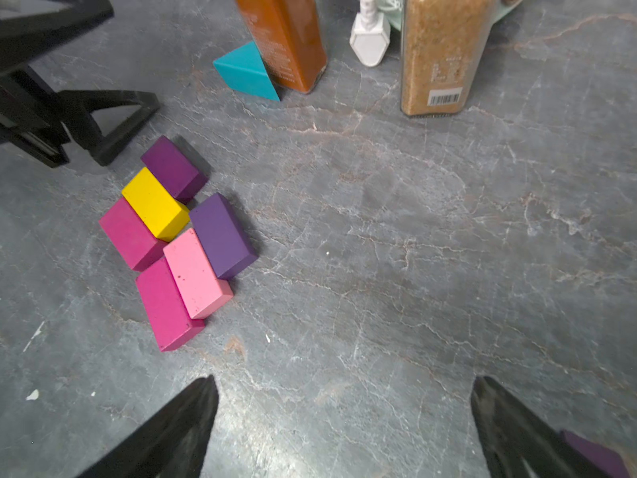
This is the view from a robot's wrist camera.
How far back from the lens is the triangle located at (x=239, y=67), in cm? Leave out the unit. 22.7
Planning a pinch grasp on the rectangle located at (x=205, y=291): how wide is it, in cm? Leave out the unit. 2.9
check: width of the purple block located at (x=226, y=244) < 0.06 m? yep
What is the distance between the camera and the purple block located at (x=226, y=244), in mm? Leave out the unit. 203
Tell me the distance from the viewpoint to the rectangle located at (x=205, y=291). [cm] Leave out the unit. 19.6
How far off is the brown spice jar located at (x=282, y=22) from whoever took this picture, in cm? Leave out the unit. 18.4
